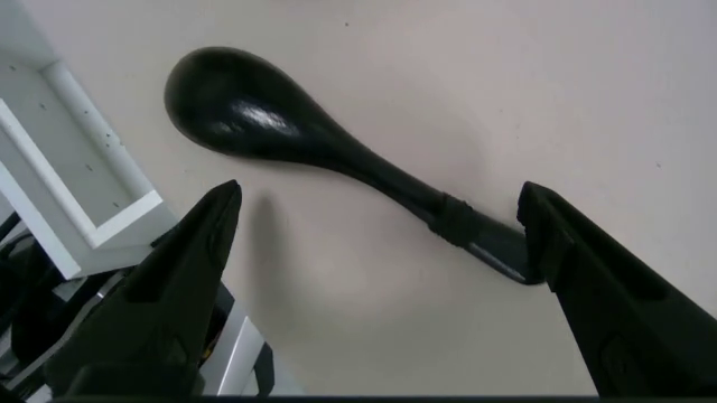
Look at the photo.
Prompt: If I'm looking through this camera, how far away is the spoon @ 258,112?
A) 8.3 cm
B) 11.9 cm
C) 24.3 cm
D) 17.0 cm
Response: B

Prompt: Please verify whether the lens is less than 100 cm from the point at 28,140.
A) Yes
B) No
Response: A

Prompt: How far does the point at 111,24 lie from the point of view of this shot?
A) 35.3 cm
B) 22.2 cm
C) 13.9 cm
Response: C

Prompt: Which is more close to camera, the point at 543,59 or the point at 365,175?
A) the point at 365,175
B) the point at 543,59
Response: A

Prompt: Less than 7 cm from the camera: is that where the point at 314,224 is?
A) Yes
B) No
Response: B

